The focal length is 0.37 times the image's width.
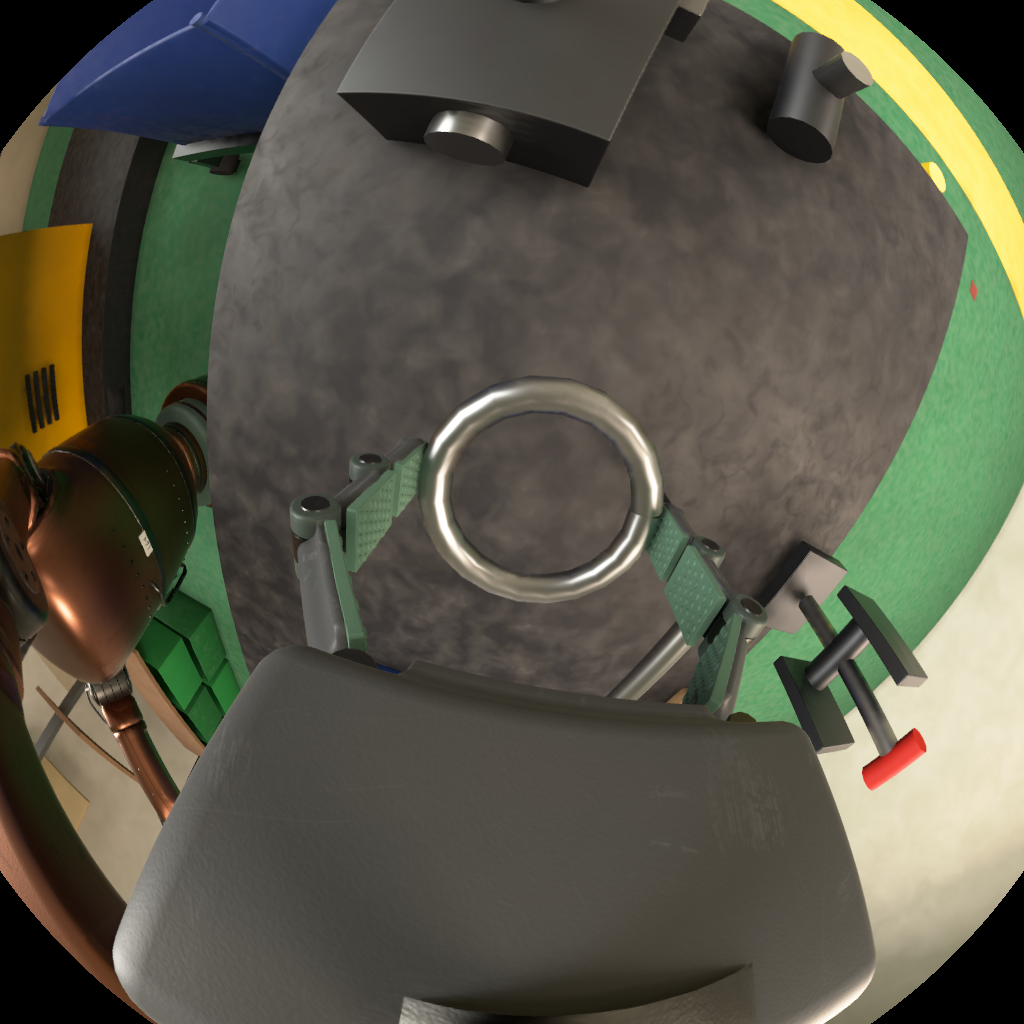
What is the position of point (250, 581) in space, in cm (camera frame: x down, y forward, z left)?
(11.4, 51.0, 43.0)

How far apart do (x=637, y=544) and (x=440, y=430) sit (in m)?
0.103

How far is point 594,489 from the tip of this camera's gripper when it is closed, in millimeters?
239

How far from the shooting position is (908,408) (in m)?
0.298

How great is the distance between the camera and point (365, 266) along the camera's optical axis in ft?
0.945

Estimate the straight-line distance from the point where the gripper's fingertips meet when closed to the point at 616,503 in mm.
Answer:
254

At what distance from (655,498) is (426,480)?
0.102 meters

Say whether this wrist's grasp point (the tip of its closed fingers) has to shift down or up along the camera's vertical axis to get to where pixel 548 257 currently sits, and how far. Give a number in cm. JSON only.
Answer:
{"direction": "up", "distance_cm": 22.2}

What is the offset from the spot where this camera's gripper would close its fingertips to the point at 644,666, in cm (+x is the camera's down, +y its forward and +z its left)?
(11.3, 6.8, -8.0)

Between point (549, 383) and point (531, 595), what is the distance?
4.08 inches

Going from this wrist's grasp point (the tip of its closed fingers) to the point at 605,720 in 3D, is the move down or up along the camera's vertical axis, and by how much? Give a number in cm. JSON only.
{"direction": "down", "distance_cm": 3.3}

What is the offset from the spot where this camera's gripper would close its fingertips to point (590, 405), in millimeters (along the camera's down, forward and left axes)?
(-38, -27, -18)

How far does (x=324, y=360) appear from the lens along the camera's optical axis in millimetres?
336

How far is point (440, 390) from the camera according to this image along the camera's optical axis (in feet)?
1.152

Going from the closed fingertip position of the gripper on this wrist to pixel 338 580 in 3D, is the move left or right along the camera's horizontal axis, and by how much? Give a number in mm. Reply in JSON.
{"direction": "left", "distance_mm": 53}

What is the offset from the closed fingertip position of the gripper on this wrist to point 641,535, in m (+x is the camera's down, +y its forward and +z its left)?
(0.015, -0.002, -0.047)

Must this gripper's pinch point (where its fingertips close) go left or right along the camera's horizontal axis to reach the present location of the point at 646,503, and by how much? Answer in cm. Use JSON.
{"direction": "right", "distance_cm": 4.7}

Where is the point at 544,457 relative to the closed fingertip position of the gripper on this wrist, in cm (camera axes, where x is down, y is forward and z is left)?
(-5.1, 21.1, -2.0)

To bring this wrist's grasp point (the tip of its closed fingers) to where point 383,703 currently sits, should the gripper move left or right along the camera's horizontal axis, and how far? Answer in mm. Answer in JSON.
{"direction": "left", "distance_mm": 29}

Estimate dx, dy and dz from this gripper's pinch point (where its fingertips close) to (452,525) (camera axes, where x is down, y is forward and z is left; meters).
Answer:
(0.011, 0.008, 0.042)
